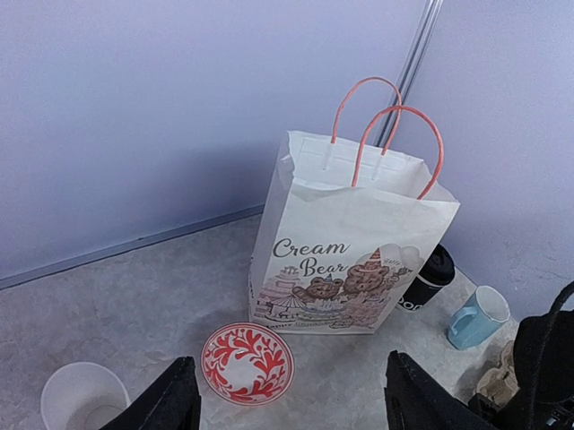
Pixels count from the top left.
<question>Distance between the point at (x=347, y=128) and the point at (x=295, y=71) please
Options: 24.5 centimetres | 12.8 centimetres | 47.2 centimetres</question>
<answer>24.5 centimetres</answer>
<question>How far off is the point at (x=298, y=122) from whoever took this picture?
Options: 62.3 centimetres | 40.2 centimetres | 149.6 centimetres | 96.6 centimetres</question>
<answer>62.3 centimetres</answer>
<question>Compared with the point at (x=295, y=71), is the point at (x=65, y=316) farther from the camera?
Options: Yes | No</question>
<answer>No</answer>
<question>Find the depth of the point at (x=277, y=410).
Options: 16.1 centimetres | 54.2 centimetres | 24.1 centimetres | 36.1 centimetres</question>
<answer>36.1 centimetres</answer>
<question>I'm checking: the point at (x=21, y=268) further than 17 centimetres from the camera?
Options: Yes | No</question>
<answer>Yes</answer>
<question>Estimate the distance between the camera and the point at (x=347, y=128).
Options: 128.0 centimetres | 221.3 centimetres | 74.0 centimetres</question>
<answer>74.0 centimetres</answer>
<question>Say the depth of the point at (x=431, y=23).
Options: 253.6 centimetres | 64.3 centimetres | 127.7 centimetres | 32.4 centimetres</question>
<answer>64.3 centimetres</answer>
